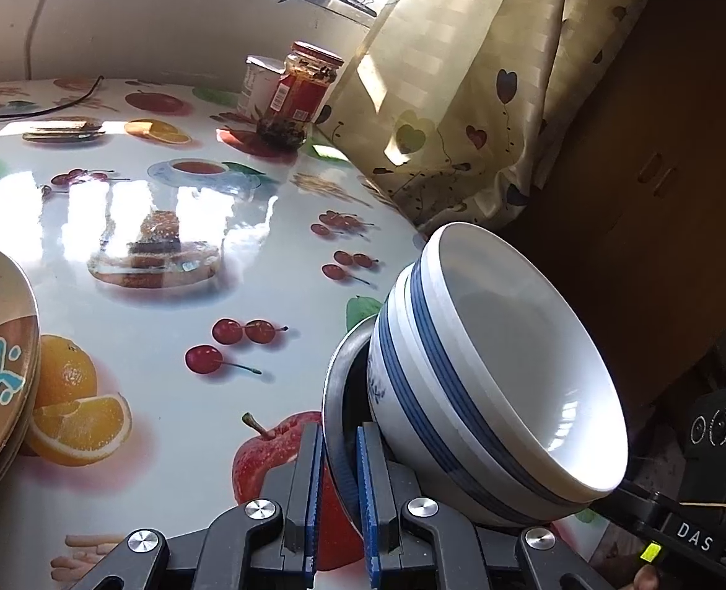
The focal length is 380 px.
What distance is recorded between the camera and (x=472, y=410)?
3.37 inches

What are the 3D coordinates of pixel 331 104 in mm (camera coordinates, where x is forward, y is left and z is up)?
(601, 49, 332)

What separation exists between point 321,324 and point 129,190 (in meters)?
0.187

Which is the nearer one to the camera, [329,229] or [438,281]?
[438,281]

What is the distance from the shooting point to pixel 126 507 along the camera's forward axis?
4.48 inches

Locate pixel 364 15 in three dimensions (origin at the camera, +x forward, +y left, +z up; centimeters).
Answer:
(59.0, -1.4, 54.3)

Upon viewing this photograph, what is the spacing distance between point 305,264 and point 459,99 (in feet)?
1.809

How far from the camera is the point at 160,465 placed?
0.135m

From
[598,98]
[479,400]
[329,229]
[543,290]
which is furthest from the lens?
[598,98]

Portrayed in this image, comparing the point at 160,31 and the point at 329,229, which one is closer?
the point at 329,229

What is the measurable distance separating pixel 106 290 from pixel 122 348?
0.140 feet

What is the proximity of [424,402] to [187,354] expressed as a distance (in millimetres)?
140

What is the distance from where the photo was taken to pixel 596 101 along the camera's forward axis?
797 mm

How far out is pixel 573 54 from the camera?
27.04 inches

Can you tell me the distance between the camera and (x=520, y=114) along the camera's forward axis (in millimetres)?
555

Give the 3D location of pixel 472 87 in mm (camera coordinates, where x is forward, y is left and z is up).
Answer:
(640, -215, 406)

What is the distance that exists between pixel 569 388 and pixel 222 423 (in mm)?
165

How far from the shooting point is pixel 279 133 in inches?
16.93

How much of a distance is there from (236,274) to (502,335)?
0.172 meters

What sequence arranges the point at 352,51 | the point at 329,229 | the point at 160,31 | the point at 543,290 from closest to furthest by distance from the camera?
the point at 543,290
the point at 329,229
the point at 160,31
the point at 352,51

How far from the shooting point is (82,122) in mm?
295

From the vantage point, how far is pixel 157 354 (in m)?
0.173
